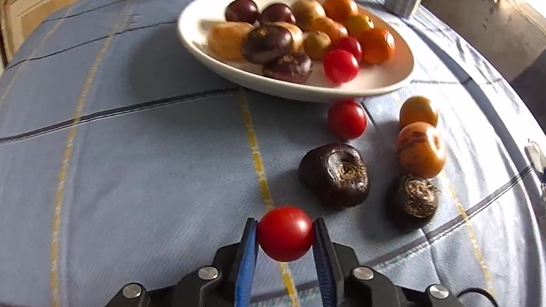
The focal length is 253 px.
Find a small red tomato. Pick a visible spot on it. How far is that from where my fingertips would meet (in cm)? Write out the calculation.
Where the fingertips would meet: at (284, 229), depth ≈ 13.1 cm
Small red tomato: at (286, 233), depth ≈ 10.8 cm
Forward = object depth - fingertip depth = 10.8 - 13.1 = -2.3 cm
Right of the fingertips ≈ 0.1 cm
Down from the fingertips ≈ -0.4 cm
Total distance = sqrt(forward^2 + right^2 + down^2) = sqrt((-2.3)^2 + 0.1^2 + (-0.4)^2) = 2.3 cm
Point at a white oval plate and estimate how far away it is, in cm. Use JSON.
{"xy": [206, 17], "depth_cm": 24.5}
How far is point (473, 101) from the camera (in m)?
0.280
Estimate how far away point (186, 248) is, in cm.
13.4
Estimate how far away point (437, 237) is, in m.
0.159
